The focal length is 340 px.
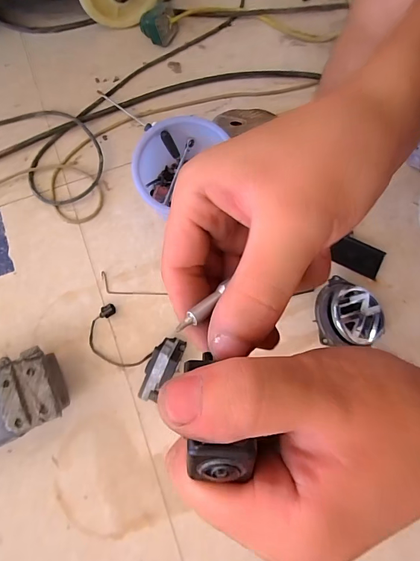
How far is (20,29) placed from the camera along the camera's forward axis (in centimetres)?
76.6

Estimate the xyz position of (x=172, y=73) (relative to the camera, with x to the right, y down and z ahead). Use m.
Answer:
(-0.096, -0.518, 0.780)

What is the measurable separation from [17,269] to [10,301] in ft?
0.22

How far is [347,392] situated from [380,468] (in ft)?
0.08

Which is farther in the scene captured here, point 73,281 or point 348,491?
point 73,281

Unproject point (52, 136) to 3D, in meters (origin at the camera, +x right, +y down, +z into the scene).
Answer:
(-0.363, -0.331, 0.719)

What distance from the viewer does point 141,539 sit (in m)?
0.67

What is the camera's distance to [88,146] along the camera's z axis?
73.7cm

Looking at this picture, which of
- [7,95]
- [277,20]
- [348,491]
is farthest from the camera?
[277,20]

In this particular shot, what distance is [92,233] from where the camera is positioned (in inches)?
28.33

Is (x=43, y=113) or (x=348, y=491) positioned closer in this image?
(x=348, y=491)

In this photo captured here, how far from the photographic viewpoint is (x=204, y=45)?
79.4 cm

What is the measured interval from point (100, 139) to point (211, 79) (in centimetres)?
31.3

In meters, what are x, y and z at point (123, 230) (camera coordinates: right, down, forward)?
(-0.190, -0.112, 0.724)

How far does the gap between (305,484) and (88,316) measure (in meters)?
0.64

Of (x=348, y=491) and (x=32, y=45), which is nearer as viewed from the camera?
(x=348, y=491)

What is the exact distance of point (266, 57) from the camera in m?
0.80

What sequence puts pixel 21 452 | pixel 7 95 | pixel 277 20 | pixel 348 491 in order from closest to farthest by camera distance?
pixel 348 491, pixel 21 452, pixel 7 95, pixel 277 20

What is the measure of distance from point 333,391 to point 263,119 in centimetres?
71.2

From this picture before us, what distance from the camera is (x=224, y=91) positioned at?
78.0 centimetres

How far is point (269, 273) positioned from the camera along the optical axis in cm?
12.2

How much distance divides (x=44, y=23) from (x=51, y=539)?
3.753 ft

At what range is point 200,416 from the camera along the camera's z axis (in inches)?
4.35
